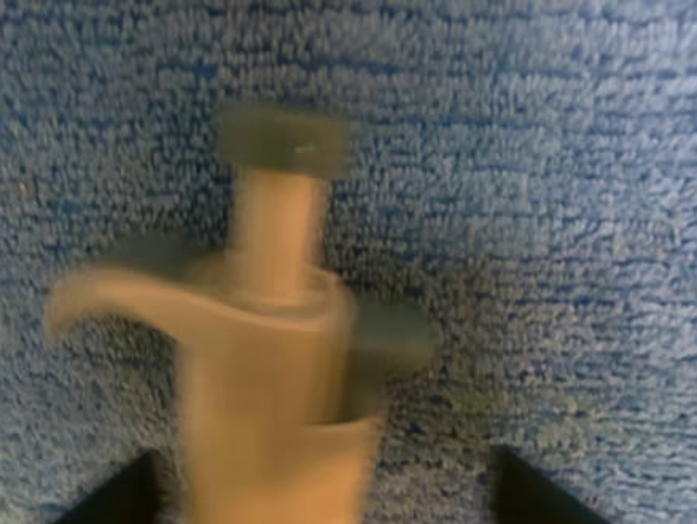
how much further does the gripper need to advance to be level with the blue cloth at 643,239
Approximately 1.0 cm.
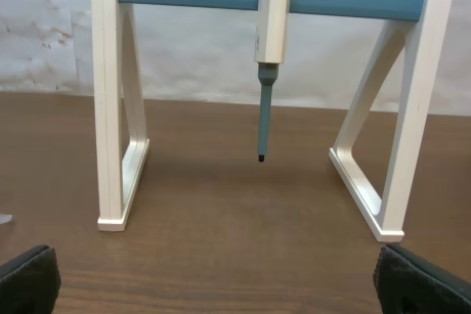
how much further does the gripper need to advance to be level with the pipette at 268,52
Approximately 20.2 cm.
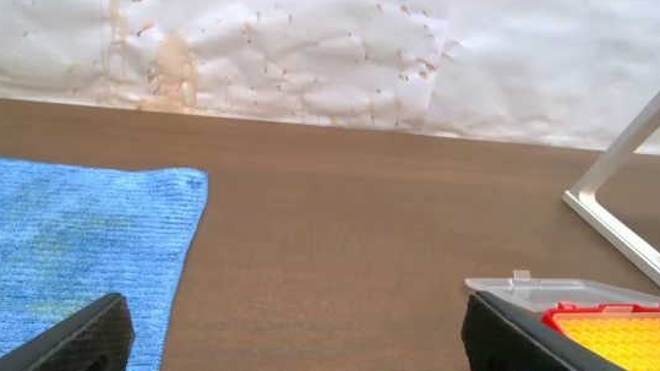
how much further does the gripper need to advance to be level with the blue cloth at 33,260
Approximately 16.6 cm.
